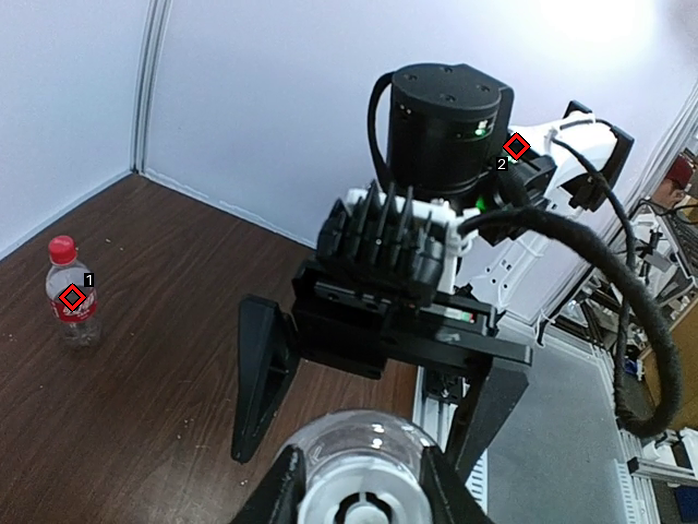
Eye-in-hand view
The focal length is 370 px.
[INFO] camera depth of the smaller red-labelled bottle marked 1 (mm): 322
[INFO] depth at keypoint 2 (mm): 263
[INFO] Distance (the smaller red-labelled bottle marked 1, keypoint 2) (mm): 465
